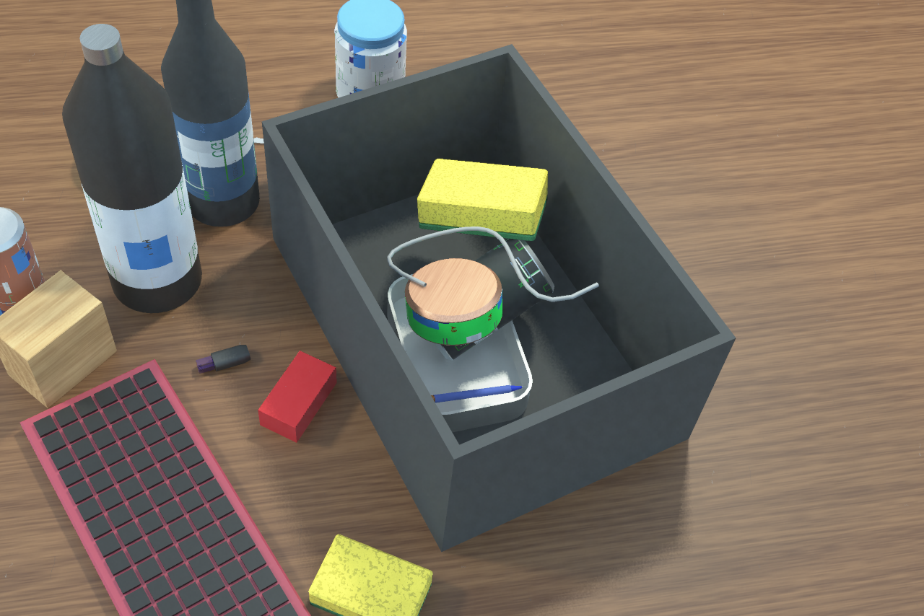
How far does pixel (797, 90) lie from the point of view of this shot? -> 138.1 cm
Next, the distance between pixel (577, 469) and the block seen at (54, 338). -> 46.7 cm
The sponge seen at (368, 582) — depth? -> 96.5 cm
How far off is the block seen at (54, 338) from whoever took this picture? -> 101.7 cm
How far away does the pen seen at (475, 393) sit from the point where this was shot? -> 107.0 cm
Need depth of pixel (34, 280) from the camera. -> 106.2 cm
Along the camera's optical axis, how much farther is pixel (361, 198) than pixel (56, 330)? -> 18.0 cm
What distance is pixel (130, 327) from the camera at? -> 112.5 cm
